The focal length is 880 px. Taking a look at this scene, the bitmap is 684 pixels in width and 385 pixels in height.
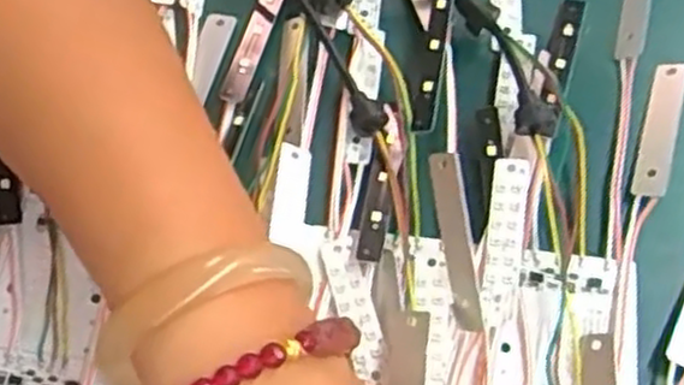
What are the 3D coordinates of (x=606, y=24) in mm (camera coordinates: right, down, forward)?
(104, -66, 347)

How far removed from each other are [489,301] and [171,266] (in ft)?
0.397

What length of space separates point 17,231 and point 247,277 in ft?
0.422

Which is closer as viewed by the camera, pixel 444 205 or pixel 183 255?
pixel 183 255

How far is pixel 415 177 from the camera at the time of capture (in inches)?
12.48

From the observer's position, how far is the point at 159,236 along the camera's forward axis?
21.9cm

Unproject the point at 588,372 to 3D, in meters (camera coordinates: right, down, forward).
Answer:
(0.081, 0.059, 0.290)

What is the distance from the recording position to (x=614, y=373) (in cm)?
28.7

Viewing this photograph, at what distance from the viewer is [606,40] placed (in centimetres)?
34.5

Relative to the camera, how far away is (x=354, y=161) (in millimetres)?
324

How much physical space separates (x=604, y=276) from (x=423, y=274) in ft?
0.206

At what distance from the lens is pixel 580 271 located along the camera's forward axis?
30.7cm

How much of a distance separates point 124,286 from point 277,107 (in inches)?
4.94

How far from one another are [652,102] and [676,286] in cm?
7.0

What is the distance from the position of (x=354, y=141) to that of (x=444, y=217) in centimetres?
5.4

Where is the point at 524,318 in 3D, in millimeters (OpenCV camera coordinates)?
(62, 42, 299)

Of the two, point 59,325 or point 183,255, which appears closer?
point 183,255

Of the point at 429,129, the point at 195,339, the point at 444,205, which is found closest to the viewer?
the point at 195,339

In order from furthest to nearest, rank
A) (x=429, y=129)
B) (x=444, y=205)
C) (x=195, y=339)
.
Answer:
(x=429, y=129) > (x=444, y=205) > (x=195, y=339)

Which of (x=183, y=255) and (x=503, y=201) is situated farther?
(x=503, y=201)

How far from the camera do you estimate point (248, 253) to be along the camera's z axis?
0.223 m

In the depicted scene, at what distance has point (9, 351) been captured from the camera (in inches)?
11.73

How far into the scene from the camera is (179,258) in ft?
0.711
